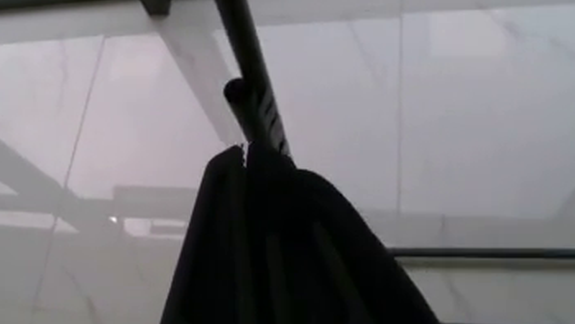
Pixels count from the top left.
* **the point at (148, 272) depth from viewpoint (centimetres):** 114.0
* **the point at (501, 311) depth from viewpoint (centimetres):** 103.6
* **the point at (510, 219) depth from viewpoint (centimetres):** 110.2
